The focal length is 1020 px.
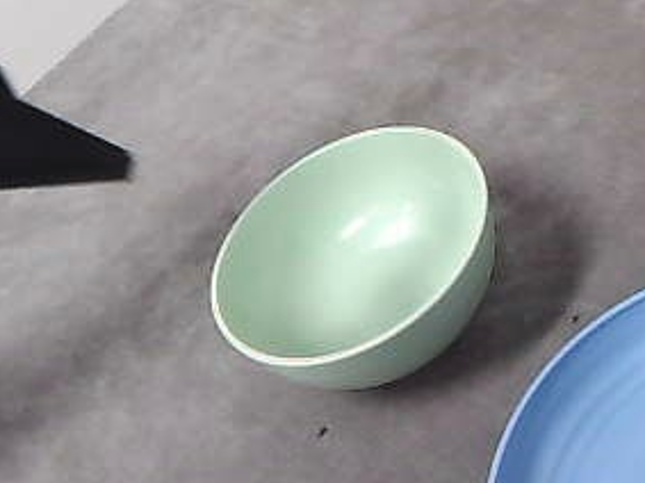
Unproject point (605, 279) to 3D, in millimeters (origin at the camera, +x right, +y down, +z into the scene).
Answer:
(121, 16, 438)

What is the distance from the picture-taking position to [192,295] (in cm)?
56.5

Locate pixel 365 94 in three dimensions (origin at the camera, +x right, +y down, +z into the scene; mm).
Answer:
(26, -88, 610)

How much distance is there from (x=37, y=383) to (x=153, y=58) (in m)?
0.287

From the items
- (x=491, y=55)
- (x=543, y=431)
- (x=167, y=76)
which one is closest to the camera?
(x=543, y=431)

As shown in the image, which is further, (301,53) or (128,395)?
(301,53)

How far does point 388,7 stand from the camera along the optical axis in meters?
0.658

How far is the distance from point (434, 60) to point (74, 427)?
0.942ft

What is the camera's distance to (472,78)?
1.874 ft

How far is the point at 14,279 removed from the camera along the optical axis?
654mm

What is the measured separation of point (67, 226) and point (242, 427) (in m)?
0.244

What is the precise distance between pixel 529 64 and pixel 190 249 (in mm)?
217

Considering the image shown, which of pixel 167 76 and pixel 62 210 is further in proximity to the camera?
pixel 167 76

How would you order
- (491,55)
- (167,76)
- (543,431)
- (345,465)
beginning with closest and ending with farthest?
(543,431), (345,465), (491,55), (167,76)

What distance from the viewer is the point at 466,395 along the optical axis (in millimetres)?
432

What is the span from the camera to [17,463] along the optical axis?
539 millimetres

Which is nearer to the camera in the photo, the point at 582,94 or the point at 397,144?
the point at 397,144

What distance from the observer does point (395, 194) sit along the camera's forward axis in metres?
0.499

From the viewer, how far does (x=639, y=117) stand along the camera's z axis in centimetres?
49.0

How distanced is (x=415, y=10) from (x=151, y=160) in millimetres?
196

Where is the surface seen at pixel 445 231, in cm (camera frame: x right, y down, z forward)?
(5.7, -0.5, 47.6)

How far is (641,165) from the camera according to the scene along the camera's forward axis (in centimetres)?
47.0

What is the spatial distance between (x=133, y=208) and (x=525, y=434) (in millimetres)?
341
